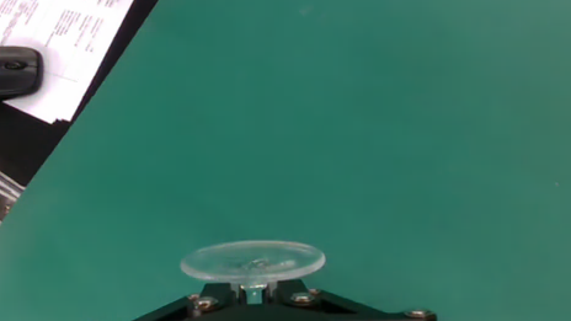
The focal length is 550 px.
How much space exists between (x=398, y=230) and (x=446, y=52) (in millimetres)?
163

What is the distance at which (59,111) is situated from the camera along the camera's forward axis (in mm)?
561

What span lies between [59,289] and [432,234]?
0.325 metres

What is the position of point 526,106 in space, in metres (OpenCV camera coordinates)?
(0.193, -0.044, 0.456)

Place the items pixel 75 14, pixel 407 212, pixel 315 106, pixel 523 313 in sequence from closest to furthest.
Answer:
pixel 523 313 → pixel 407 212 → pixel 315 106 → pixel 75 14

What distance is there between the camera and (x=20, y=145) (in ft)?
1.824

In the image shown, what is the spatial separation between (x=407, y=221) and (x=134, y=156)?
25.7 cm

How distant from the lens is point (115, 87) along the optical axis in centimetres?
55.5

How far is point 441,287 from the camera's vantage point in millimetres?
424

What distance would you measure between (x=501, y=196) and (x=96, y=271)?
0.346 meters

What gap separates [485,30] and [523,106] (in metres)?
0.077

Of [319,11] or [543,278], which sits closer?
[543,278]

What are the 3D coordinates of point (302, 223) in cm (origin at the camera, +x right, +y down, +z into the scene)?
(1.4, 5.2, 46.5)

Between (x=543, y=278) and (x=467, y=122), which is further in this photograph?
(x=467, y=122)

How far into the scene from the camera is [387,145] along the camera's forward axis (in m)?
0.471

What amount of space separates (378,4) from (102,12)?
294 mm

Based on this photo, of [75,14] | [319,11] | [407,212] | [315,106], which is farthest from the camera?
[75,14]

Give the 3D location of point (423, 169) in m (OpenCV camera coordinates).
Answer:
(0.112, 0.007, 0.458)

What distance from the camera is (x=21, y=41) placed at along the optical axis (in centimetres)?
60.7

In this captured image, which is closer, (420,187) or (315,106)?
(420,187)

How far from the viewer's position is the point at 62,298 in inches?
19.27

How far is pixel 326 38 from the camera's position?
519 mm

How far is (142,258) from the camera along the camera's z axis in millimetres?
486
